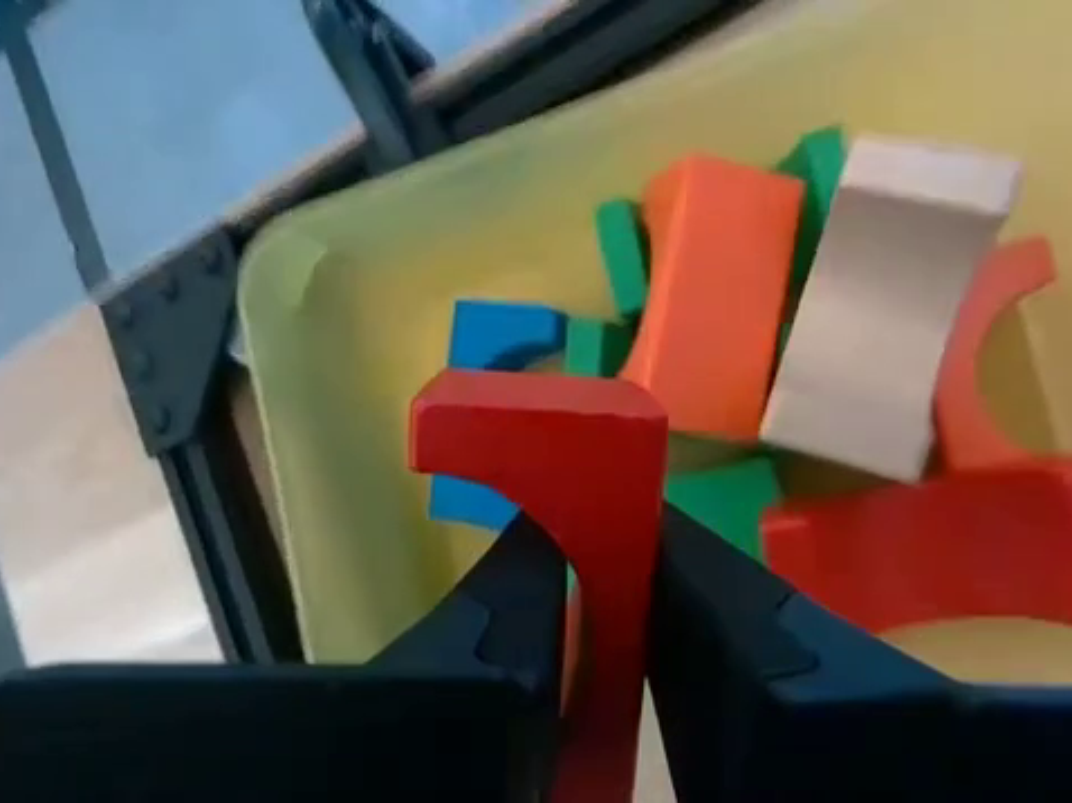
which farther the tray vs the orange bar: The tray.
the pale wooden arch length estimate: 6.2 cm.
the pale wooden arch vs the red arch block farther: The pale wooden arch.
